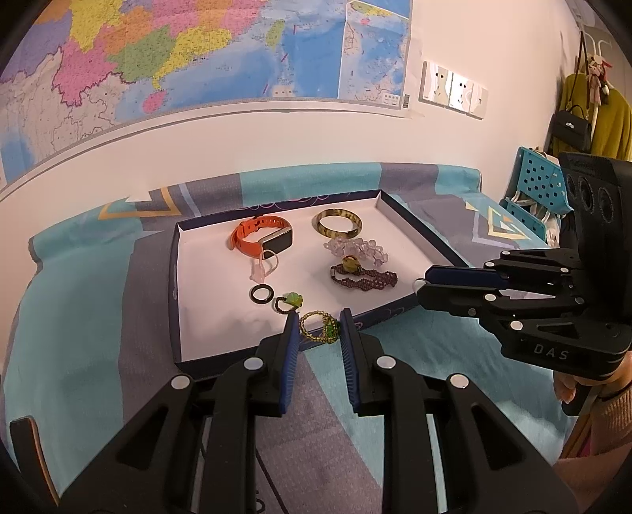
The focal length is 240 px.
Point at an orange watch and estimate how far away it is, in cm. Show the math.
Pixel: (277, 241)
Opposite edges: (229, 243), (292, 230)
Size in the image = sqrt((292 - 229)**2 + (243 - 230)**2) = 64 px
True size ~ 7.4 cm
Depth = focal length * true size / size in the image = 240 * 7.4 / 64 = 27.8 cm
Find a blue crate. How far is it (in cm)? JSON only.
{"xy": [523, 214], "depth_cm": 65.7}
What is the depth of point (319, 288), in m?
0.240
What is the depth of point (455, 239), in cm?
32.8
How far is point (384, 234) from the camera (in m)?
0.321
